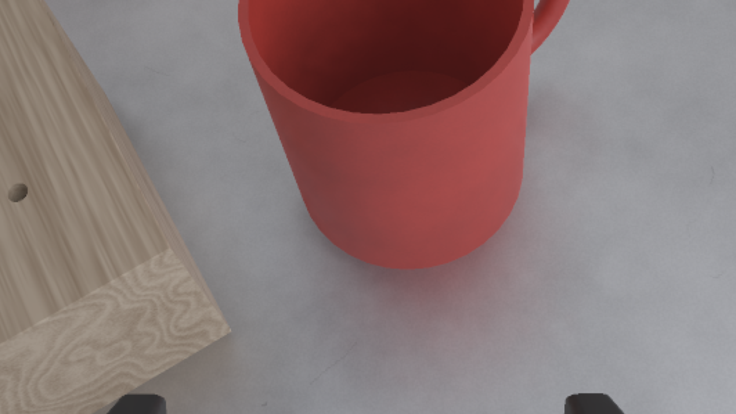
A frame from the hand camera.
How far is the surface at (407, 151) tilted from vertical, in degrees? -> 0 deg.
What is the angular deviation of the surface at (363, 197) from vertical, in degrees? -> 0 deg.
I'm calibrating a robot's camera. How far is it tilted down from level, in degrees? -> 64 deg.
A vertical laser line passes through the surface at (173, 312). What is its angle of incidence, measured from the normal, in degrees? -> 90 deg.
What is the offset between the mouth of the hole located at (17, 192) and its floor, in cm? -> 0.8 centimeters.
